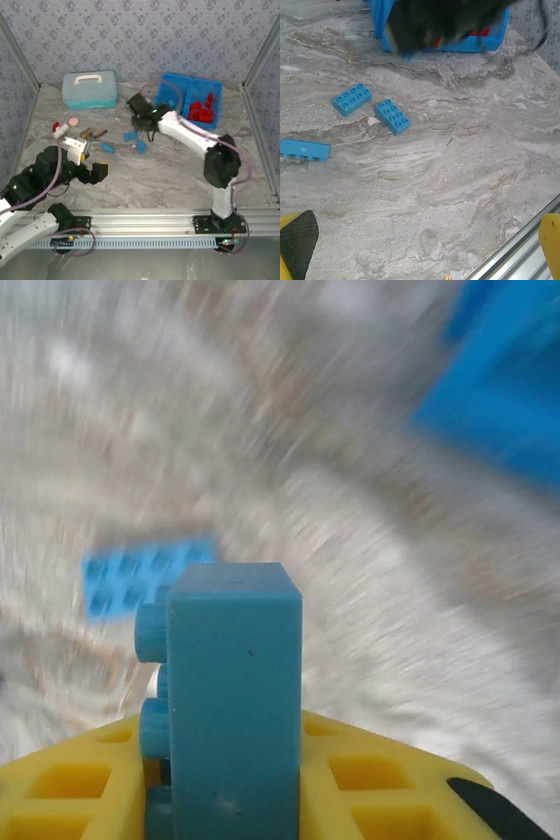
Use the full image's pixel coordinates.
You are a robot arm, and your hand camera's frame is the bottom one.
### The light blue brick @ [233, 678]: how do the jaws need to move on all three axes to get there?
0.2 cm to the right, 2.8 cm up and 1.7 cm back

